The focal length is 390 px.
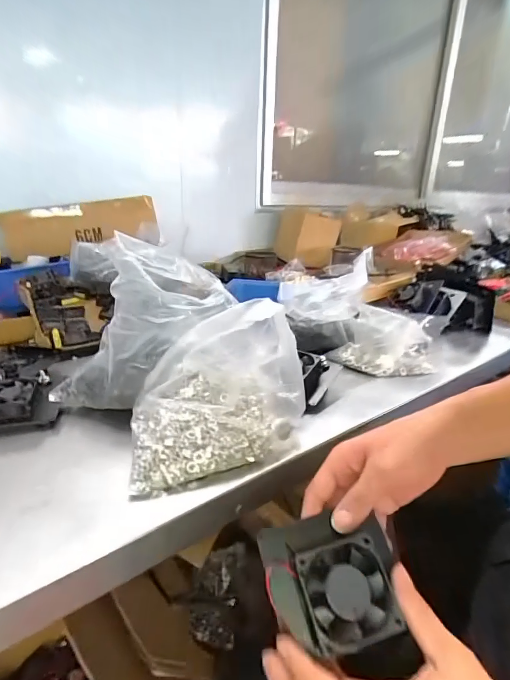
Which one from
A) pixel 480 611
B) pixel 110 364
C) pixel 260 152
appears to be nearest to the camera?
pixel 110 364

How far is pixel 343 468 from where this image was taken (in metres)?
0.331

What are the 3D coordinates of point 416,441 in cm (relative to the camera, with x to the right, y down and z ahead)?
(13.3, 8.3, 32.3)

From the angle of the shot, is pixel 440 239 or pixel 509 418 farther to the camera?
pixel 440 239

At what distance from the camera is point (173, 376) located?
0.433 meters

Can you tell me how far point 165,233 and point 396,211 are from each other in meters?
0.888

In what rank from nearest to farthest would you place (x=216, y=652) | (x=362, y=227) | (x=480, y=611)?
(x=480, y=611) < (x=216, y=652) < (x=362, y=227)

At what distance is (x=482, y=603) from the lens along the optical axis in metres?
0.500

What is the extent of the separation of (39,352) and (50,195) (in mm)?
1014

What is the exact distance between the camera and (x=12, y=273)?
2.326 ft

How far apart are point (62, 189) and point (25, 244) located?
1.492 ft

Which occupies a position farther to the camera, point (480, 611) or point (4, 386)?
point (480, 611)

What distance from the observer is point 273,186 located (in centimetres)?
130.6

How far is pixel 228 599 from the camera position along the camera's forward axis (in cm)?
82.3

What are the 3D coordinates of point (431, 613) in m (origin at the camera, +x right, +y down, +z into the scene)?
(0.117, 0.181, 0.261)

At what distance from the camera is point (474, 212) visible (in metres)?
1.924

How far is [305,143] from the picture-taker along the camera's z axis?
241.7 cm

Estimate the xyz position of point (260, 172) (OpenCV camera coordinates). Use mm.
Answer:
(17, -539, 1264)

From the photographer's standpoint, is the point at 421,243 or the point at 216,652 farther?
the point at 421,243

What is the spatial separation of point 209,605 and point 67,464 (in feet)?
1.818

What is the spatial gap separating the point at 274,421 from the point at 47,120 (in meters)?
1.018

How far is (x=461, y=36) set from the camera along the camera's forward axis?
140.6cm

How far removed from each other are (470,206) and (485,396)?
1886mm
